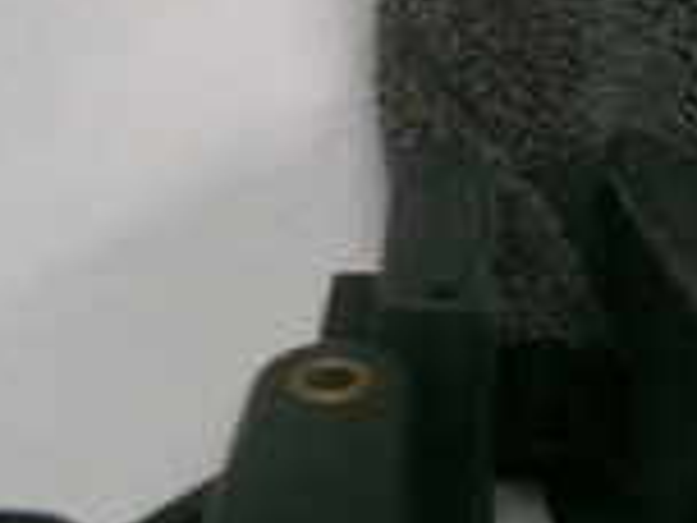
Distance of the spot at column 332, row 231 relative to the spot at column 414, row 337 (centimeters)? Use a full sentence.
The distance from the spot at column 414, row 337 to the spot at column 332, row 231 is 4.8 centimetres.

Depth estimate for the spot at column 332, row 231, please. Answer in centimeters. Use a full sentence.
The distance between the lens and the spot at column 332, row 231 is 12.0 centimetres.

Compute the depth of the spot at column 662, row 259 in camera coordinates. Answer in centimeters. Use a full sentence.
Seen from the camera, the spot at column 662, row 259 lies at a depth of 8.1 centimetres.

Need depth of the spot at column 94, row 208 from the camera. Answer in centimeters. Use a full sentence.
Seen from the camera, the spot at column 94, row 208 lies at a depth of 11.9 centimetres.

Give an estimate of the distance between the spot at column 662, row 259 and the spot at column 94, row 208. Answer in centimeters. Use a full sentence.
From the spot at column 662, row 259 to the spot at column 94, row 208 it is 6.7 centimetres.

